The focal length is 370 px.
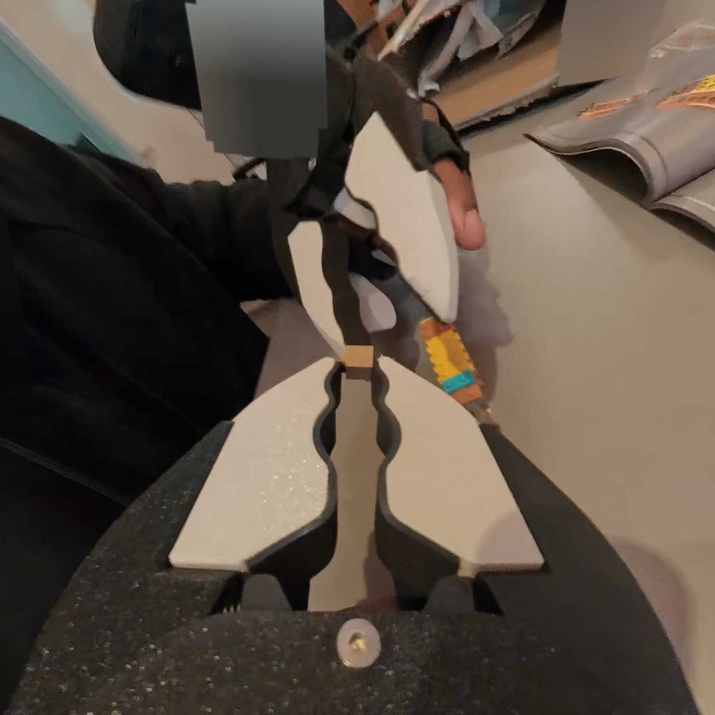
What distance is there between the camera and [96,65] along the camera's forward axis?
95.71 inches

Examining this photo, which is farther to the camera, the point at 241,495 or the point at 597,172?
the point at 597,172

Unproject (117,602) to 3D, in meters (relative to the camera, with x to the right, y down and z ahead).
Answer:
(-0.037, 0.038, 0.054)

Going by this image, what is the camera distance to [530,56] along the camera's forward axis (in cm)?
42.0

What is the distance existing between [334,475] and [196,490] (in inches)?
1.12

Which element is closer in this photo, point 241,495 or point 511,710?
point 511,710

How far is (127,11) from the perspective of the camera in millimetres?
136

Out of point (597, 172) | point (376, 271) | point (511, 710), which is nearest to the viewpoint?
point (511, 710)

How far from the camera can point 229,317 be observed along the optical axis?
0.358m

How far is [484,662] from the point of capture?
45 millimetres

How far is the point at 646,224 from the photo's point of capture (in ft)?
0.733

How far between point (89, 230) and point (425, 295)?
27.8cm

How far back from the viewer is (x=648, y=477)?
149mm

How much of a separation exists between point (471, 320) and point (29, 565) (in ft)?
0.933

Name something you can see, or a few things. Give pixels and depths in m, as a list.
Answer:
- open grey booklet (702, 149): 0.205 m
- small tan brick (358, 361): 0.134 m
- dark sleeve (84, 282): 0.261 m

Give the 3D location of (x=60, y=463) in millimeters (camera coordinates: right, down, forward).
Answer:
(-167, 61, 203)

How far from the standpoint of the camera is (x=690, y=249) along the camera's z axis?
19.9cm

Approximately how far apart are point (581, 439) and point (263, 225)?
335 millimetres
